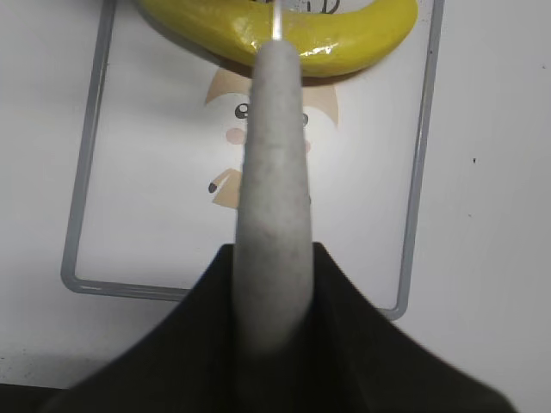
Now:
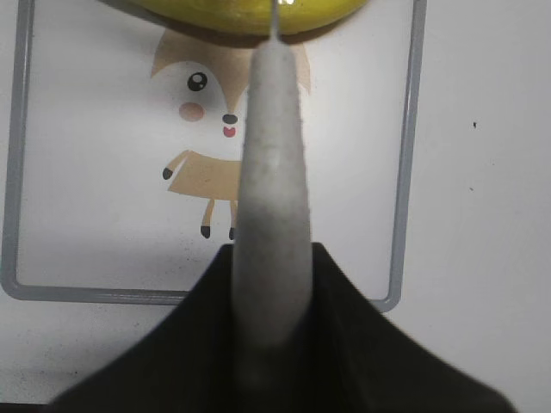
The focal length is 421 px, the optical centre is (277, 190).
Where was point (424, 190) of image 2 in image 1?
[431, 215]
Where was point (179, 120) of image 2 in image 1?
[225, 143]
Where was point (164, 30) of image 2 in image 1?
[218, 67]
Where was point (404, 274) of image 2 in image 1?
[411, 287]
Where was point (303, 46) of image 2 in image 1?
[333, 87]
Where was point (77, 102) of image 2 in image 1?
[140, 123]
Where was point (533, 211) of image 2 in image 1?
[523, 238]
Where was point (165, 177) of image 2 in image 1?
[210, 191]
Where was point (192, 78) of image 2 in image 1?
[239, 108]
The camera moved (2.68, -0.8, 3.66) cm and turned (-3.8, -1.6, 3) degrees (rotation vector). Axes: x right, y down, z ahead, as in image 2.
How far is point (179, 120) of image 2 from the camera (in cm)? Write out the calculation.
Same point in image 1: (225, 143)
Lens distortion: small
Corrected for the turn = (225, 143) rotated by (3.8, 1.6, -3) degrees = (233, 117)
Shift in x = 233 - 179 = 54 px
Pixels from centre = 233 - 277 = -44 px
Depth = (focal length * move right - pixels from centre * move ahead) / shift = (421 * 2.68 - (-44) * 3.66) / 54 = (1128.28 - (-161.04)) / 54 = 1289.32 / 54 = 23.9 cm
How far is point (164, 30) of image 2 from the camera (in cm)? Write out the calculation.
Same point in image 1: (218, 67)
Lens distortion: small
Corrected for the turn = (218, 67) rotated by (3.8, 1.6, -3) degrees = (222, 40)
Shift in x = 222 - 164 = 58 px
Pixels from centre = 222 - 277 = -55 px
Depth = (focal length * move right - pixels from centre * move ahead) / shift = (421 * 2.68 - (-55) * 3.66) / 58 = (1128.28 - (-201.3)) / 58 = 1329.58 / 58 = 22.9 cm
